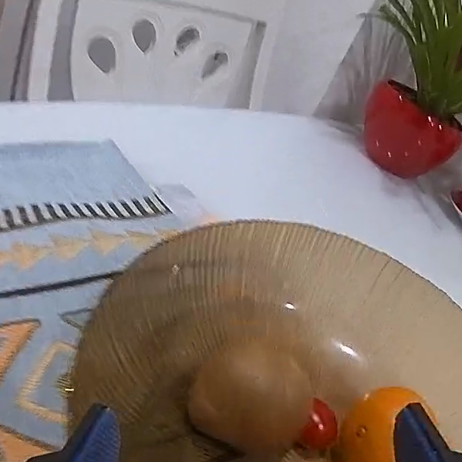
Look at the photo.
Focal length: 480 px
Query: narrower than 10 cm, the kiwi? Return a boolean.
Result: True
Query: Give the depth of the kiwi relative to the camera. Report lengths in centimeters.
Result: 21.9 cm.
